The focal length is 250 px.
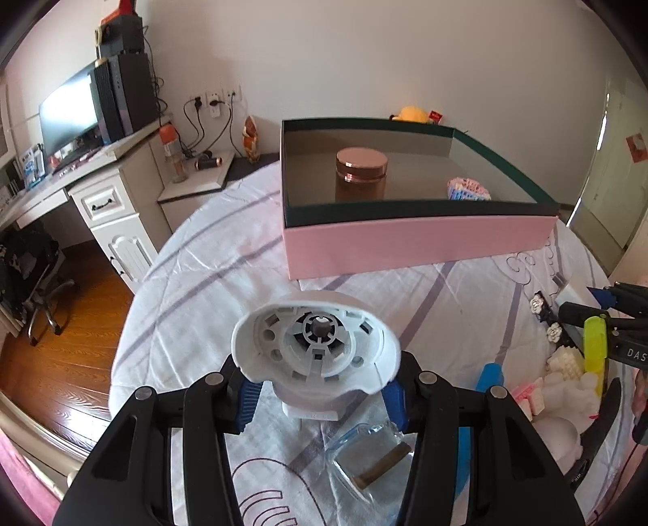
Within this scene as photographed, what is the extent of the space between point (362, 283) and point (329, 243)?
0.039 meters

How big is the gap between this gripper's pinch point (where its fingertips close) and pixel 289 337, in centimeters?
4.2

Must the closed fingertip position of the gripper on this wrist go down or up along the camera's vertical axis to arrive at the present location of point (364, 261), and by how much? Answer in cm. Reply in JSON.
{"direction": "up", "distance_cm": 3.8}

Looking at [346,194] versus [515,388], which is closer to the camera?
[515,388]

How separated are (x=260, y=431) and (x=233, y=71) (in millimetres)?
1293

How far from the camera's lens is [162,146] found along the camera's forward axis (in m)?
0.837

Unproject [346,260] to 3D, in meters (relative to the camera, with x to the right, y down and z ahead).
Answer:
(0.020, -0.004, 0.173)

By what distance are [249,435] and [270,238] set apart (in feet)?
0.505

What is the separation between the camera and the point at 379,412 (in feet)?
0.369

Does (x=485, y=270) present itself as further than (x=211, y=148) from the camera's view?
No

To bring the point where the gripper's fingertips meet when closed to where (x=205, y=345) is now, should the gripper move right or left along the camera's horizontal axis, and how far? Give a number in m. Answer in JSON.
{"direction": "left", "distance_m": 0.070}

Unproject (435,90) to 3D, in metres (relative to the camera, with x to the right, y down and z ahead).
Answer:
(0.649, -0.973, 1.005)

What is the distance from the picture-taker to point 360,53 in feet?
2.824

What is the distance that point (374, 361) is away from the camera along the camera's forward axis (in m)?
0.081

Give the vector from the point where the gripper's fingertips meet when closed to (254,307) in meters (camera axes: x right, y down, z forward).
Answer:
(-0.042, -0.008, 0.030)

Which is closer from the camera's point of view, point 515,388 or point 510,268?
point 515,388

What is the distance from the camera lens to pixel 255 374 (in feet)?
0.258

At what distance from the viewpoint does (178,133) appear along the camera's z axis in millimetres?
992

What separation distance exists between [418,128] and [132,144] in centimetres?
92.1

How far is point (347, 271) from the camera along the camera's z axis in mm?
180

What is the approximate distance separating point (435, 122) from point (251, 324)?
4.855ft

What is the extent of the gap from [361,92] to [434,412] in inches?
52.66

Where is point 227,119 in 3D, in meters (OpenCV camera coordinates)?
(-0.445, -0.719, 1.013)

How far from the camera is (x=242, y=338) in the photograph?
0.078 m

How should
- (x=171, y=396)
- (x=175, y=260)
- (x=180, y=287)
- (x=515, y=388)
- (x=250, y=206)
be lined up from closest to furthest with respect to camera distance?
(x=171, y=396) < (x=515, y=388) < (x=180, y=287) < (x=175, y=260) < (x=250, y=206)

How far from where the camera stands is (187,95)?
87.7 cm

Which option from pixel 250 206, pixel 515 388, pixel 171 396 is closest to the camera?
pixel 171 396
